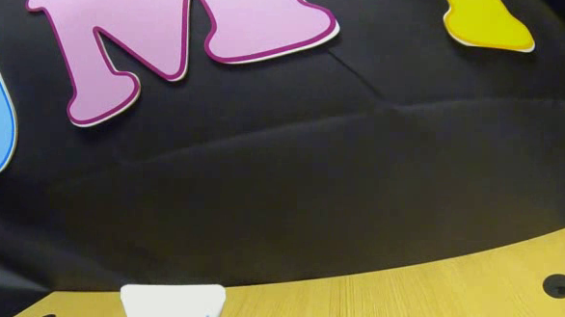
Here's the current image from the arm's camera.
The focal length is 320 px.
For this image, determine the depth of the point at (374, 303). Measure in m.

0.30 meters.

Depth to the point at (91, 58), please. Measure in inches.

Its depth is about 13 inches.

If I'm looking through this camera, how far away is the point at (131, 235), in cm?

Approximately 40 centimeters.

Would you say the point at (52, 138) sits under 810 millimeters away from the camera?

yes

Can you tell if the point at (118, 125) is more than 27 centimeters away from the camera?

yes

